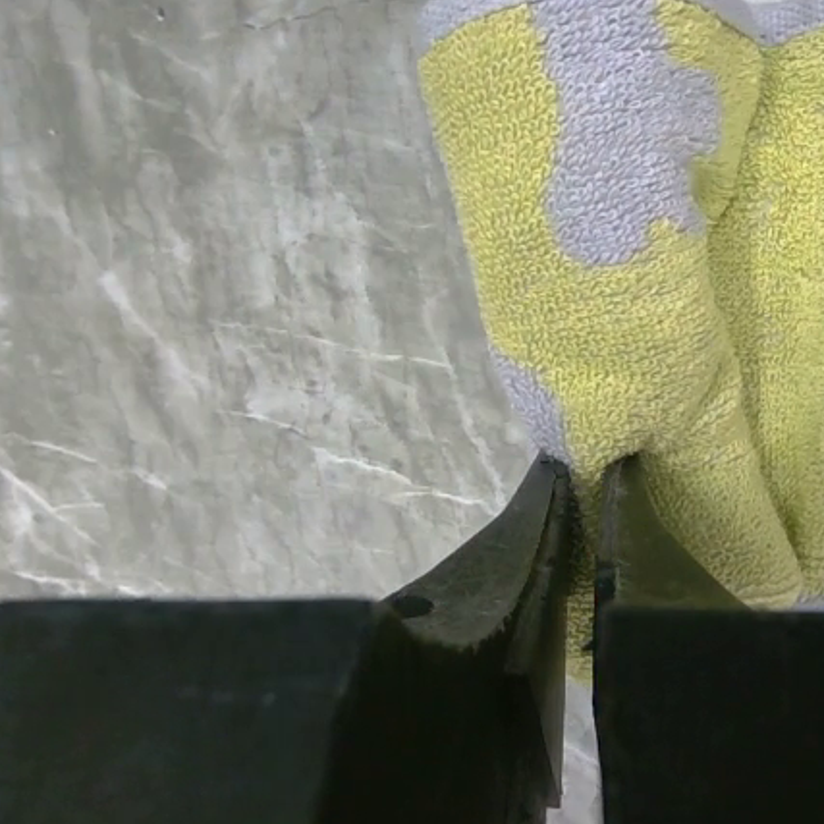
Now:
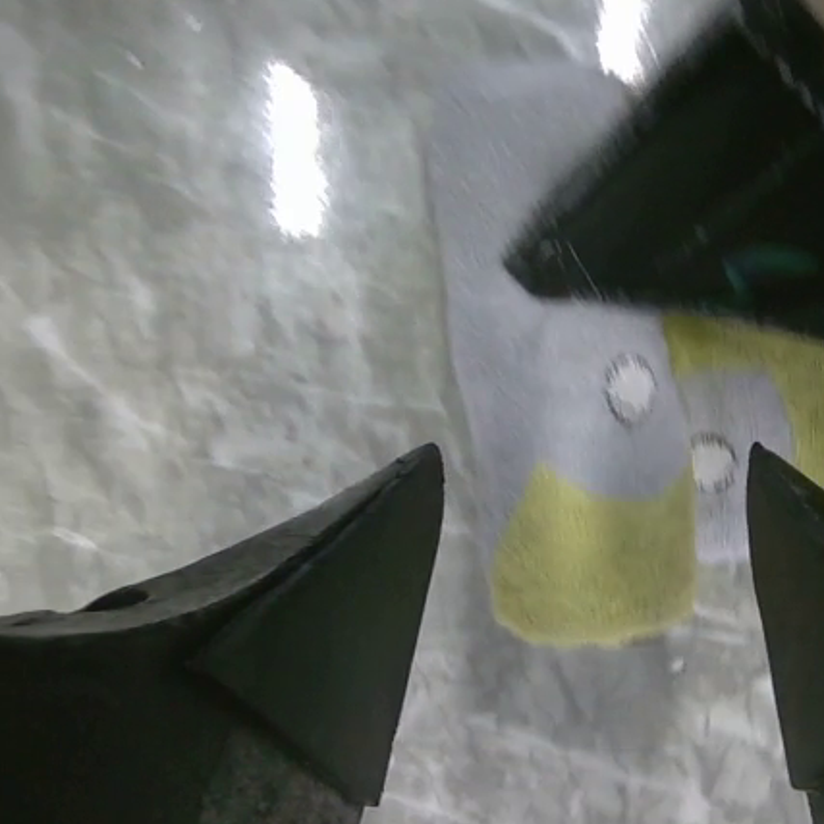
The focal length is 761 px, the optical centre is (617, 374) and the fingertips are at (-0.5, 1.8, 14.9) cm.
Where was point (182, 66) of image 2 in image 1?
[194, 13]
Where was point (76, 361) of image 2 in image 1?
[138, 314]
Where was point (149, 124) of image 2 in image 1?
[174, 78]
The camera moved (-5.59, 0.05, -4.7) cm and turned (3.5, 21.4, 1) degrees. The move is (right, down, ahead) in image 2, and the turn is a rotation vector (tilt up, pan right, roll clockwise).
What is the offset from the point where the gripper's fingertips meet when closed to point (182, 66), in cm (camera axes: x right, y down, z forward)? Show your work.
Match in image 1: (194, 13)
Lens distortion: small
Without the rotation = (194, 13) rotated by (-3.5, -21.4, -1) degrees = (-287, -38)
Disparity in x = -287 - 182 = -469 px
Pixels from centre = -287 - 617 = -904 px
Depth = (focal length * move right - pixels from centre * move ahead) / disparity = (761 * (-5.59) - (-904) * (-4.7)) / (-469) = (-4253.99 - 4248.8) / (-469) = -8502.79 / (-469) = 18.1 cm
Right of the camera: about -10.5 cm
Down from the camera: about -7.4 cm
Offset = (right, down, depth) - fingertips = (-10.5, -7.4, 18.1) - (-0.5, 1.8, 14.9) = (-10.0, -9.2, 3.2) cm
Between the fingers? no
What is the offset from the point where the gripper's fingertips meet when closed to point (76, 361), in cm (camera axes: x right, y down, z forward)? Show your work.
Match in image 1: (138, 314)
Lens distortion: small
Without the rotation = (138, 314) rotated by (-3.5, -21.4, -1) degrees = (-413, 361)
Disparity in x = -413 - 76 = -489 px
Pixels from centre = -413 - 617 = -1030 px
Depth = (focal length * move right - pixels from centre * move ahead) / disparity = (761 * (-5.59) - (-1030) * (-4.7)) / (-489) = (-4253.99 - 4841) / (-489) = -9094.99 / (-489) = 18.6 cm
Right of the camera: about -13.4 cm
Down from the camera: about -0.3 cm
Offset = (right, down, depth) - fingertips = (-13.4, -0.3, 18.6) - (-0.5, 1.8, 14.9) = (-12.9, -2.1, 3.7) cm
Between the fingers? no
